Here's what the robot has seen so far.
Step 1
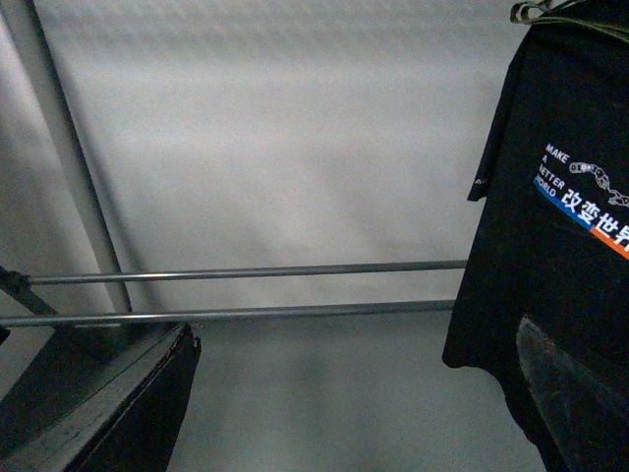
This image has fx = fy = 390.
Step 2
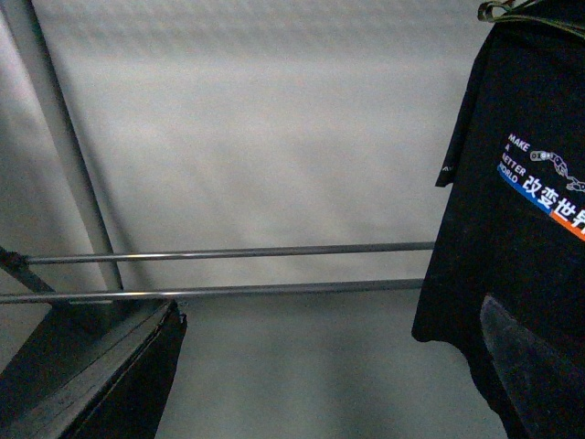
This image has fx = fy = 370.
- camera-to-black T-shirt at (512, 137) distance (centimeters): 61.0
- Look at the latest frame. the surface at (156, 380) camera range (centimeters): 8.4
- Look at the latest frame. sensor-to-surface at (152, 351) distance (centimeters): 8.0
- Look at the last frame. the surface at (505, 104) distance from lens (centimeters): 61.2
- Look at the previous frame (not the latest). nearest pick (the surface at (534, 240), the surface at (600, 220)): surface at (600, 220)
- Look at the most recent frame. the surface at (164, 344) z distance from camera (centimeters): 8.6
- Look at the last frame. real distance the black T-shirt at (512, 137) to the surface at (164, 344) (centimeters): 68.3
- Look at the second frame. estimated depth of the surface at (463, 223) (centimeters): 73.3
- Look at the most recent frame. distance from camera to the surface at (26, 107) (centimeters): 115.0
